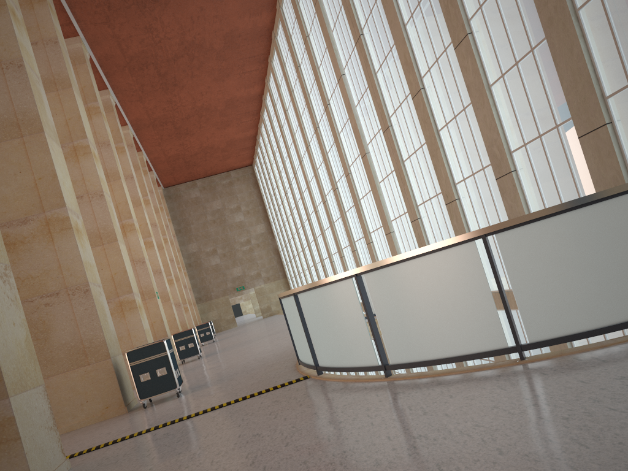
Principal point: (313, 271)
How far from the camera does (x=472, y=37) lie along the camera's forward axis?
13.1 meters

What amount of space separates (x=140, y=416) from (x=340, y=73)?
16594 mm

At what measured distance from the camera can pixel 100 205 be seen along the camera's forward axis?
20697 millimetres

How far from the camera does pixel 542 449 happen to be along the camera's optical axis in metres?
4.10

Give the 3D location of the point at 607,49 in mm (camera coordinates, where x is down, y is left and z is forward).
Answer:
(-3837, -5093, 9419)

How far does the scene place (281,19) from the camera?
3017 centimetres

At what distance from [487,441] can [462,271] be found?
2.98 metres

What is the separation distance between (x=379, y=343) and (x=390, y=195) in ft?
46.9

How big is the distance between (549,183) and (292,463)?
365 inches

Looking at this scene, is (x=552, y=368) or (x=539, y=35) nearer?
(x=552, y=368)

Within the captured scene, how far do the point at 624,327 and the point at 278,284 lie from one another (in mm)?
56521

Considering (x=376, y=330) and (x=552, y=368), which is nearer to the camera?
(x=552, y=368)

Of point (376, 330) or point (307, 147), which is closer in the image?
point (376, 330)

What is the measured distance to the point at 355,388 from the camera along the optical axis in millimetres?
8376

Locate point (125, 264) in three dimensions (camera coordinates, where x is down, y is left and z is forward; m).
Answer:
(-0.27, 7.22, 20.78)

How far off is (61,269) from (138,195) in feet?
68.1

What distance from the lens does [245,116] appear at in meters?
46.2

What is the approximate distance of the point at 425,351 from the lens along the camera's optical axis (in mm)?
7723

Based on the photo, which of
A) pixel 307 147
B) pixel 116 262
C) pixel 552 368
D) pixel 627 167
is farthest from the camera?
pixel 307 147

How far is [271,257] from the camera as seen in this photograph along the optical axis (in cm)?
6248

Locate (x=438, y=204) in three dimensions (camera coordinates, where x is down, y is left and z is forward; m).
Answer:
(-2.19, -4.09, 17.86)

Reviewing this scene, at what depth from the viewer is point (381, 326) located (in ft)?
27.1

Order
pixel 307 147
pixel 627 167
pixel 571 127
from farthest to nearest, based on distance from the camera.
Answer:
1. pixel 307 147
2. pixel 571 127
3. pixel 627 167
